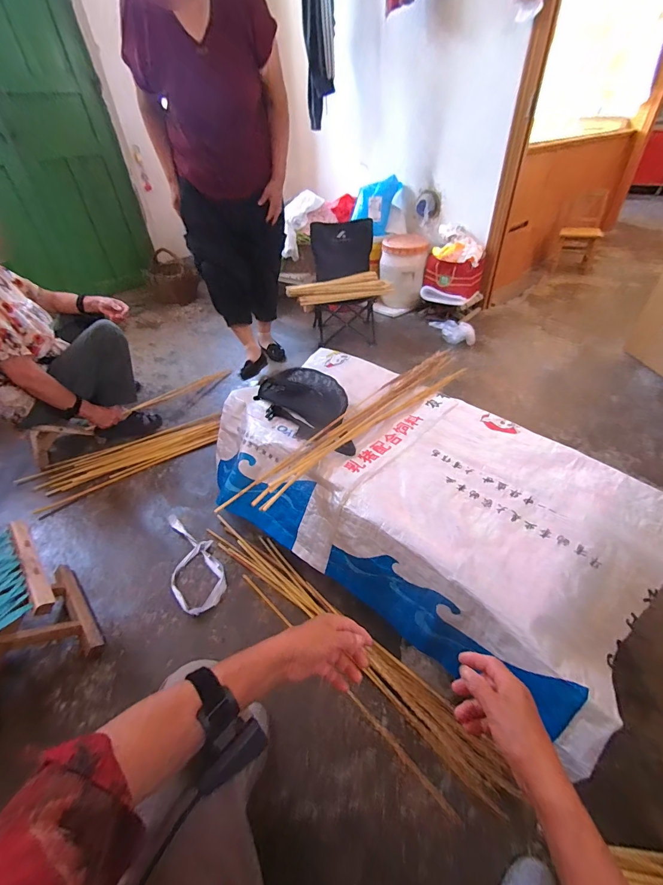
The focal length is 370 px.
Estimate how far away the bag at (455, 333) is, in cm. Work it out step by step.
Endpoints: (430, 326), (474, 329)
Real size: about 21.6 cm
Size in the image = sqrt((474 - 430)^2 + (329 - 326)^2) = 44 px
Depth = focal length * real size / size in the image = 370 * 21.6 / 44 = 181.6 cm
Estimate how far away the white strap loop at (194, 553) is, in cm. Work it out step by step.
Endpoints: (180, 521), (183, 611)
Real size: about 25.5 cm
Size in the image = sqrt((183 - 180)^2 + (611 - 521)^2) = 90 px
Depth = focal length * real size / size in the image = 370 * 25.5 / 90 = 104.8 cm
